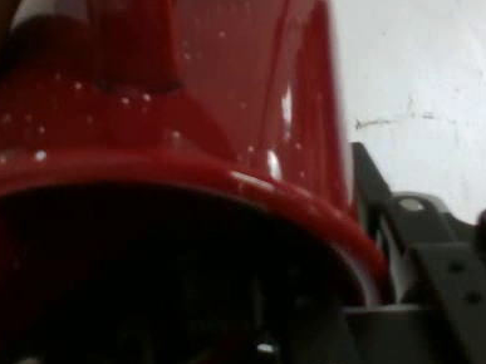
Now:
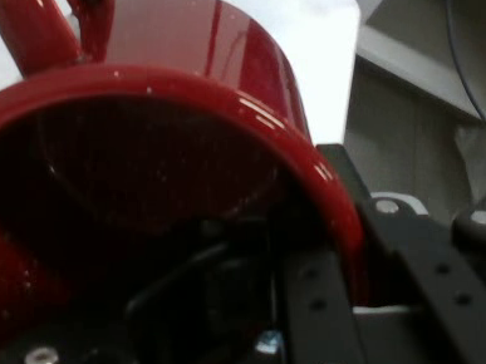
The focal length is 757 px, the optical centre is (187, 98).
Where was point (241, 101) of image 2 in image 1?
moved
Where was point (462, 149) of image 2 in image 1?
out of view
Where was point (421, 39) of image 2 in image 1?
out of view
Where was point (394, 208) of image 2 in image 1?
on the gripper
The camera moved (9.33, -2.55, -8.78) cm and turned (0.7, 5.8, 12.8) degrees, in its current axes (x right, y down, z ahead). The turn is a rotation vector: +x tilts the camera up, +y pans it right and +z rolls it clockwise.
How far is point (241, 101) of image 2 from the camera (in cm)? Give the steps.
Match in image 1: it moved, so can't triangulate
Depth ≈ 13.3 cm
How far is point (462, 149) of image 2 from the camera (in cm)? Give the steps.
Match in image 1: out of view, so can't triangulate
Depth ≈ 153.1 cm
